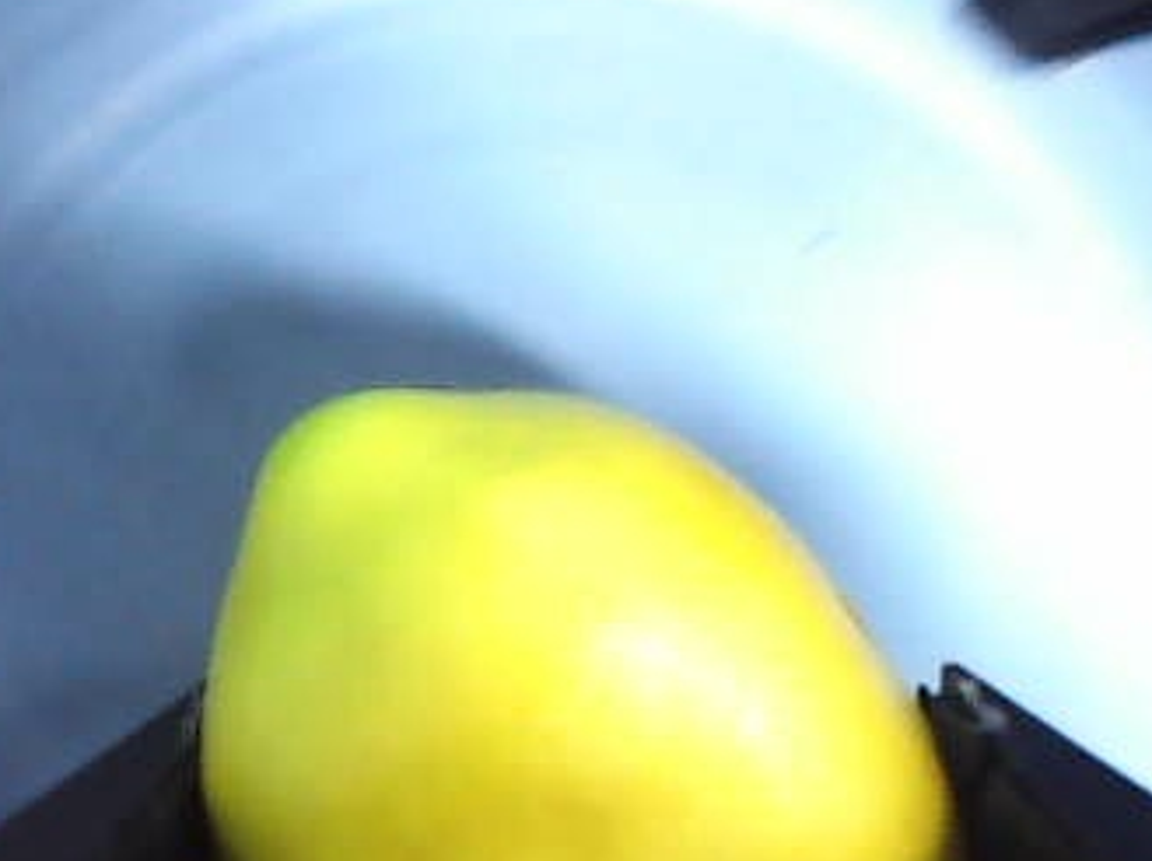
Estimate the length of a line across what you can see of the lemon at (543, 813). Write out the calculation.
Actual span ~ 5.3 cm
Opposite edges: (211, 813), (950, 813)
Apparent span = 950 - 211 = 739 px
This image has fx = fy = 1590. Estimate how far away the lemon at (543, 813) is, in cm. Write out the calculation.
Depth = focal length * actual span / apparent span = 1590 * 5.3 / 739 = 11.4 cm
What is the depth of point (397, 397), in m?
0.132
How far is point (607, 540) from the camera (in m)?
0.113
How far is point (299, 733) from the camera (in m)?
0.111
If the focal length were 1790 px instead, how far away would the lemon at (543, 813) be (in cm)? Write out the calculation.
Depth = focal length * actual span / apparent span = 1790 * 5.3 / 739 = 12.8 cm
